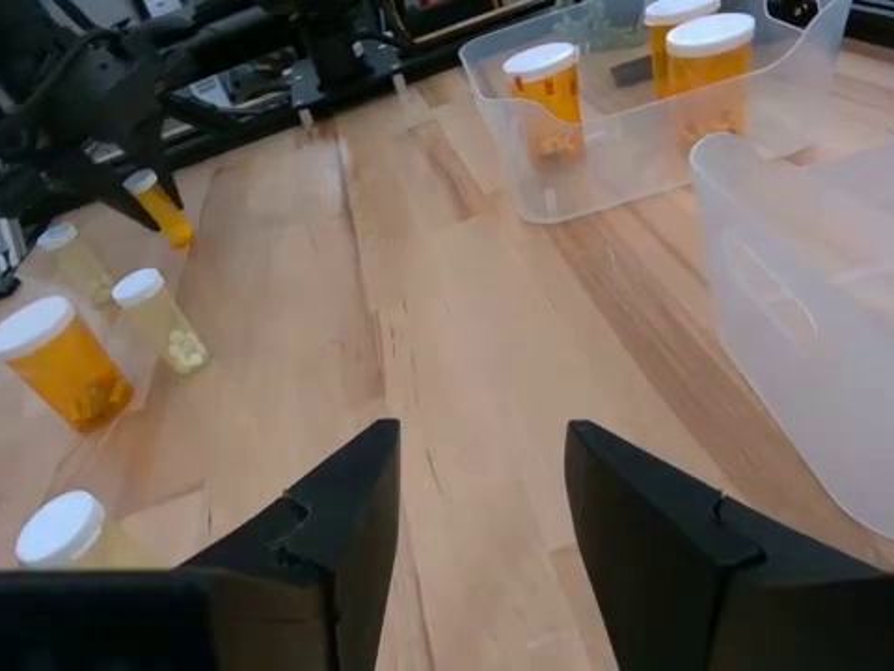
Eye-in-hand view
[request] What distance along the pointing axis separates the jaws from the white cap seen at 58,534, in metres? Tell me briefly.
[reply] 0.063 m in the pointing direction.
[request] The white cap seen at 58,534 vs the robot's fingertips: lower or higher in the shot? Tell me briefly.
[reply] In the shot, the white cap seen at 58,534 appears lower than the robot's fingertips.
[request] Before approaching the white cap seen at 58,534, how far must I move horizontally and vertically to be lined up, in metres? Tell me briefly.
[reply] Translate 0.132 m left and 0.071 m down.
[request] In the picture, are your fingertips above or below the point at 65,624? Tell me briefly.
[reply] The fingertips appear above the point at 65,624 in the picture.
